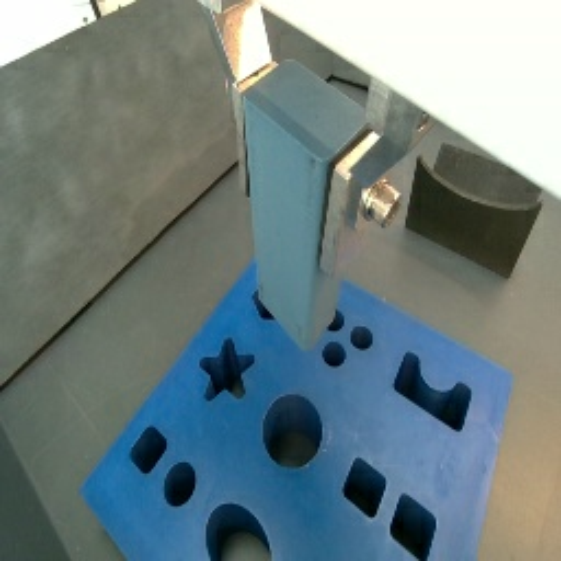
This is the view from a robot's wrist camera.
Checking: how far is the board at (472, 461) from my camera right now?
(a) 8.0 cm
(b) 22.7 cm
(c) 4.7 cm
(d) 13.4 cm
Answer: b
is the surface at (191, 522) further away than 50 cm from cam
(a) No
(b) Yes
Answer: a
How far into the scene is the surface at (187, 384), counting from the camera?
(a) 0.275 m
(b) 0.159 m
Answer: a
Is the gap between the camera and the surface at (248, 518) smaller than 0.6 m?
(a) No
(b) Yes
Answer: b
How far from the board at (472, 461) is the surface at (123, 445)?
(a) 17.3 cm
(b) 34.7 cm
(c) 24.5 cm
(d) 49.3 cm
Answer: c
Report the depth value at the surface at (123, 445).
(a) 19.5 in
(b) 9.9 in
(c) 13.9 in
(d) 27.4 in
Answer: b
